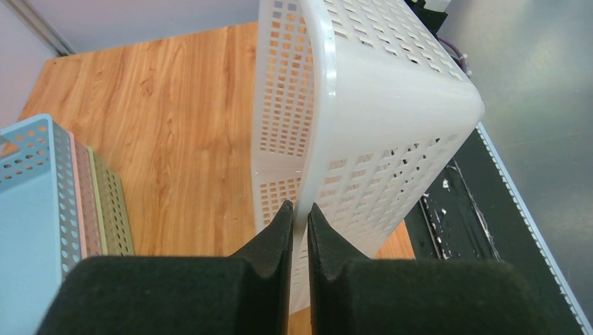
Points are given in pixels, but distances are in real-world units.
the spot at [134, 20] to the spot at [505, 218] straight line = 85.8 centimeters.
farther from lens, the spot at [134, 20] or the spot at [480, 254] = The spot at [134, 20].
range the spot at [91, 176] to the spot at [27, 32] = 52.5 centimeters.
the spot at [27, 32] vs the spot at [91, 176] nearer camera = The spot at [91, 176].
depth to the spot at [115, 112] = 59.6 centimeters.
